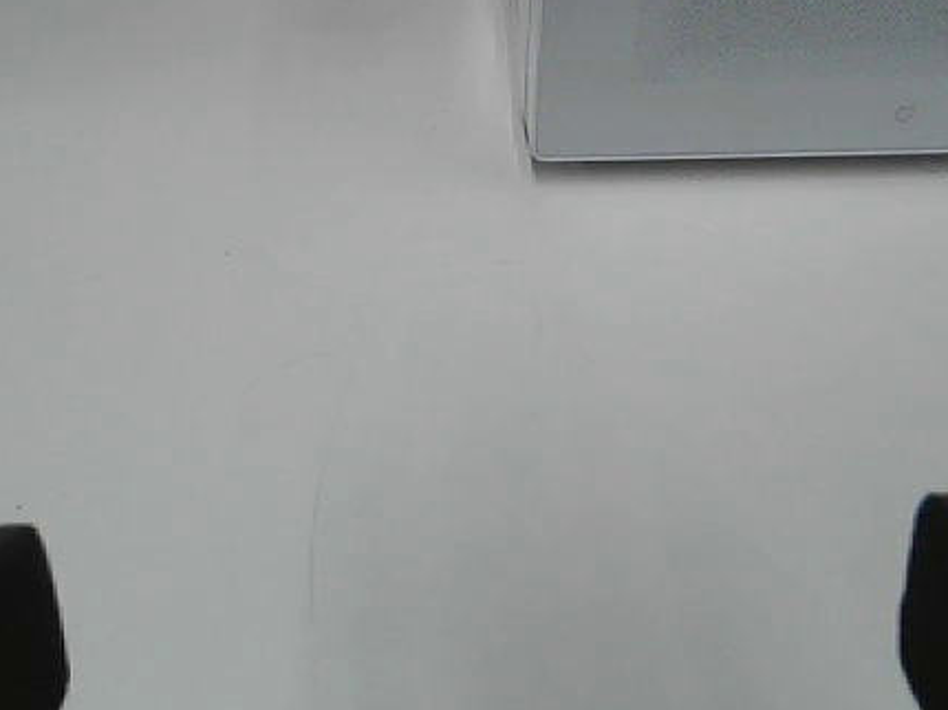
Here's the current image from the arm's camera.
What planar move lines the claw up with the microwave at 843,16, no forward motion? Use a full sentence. For a straight-on approach to the microwave at 843,16, shift the end effector 161 mm right and 45 mm up.
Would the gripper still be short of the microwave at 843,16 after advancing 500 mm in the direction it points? nope
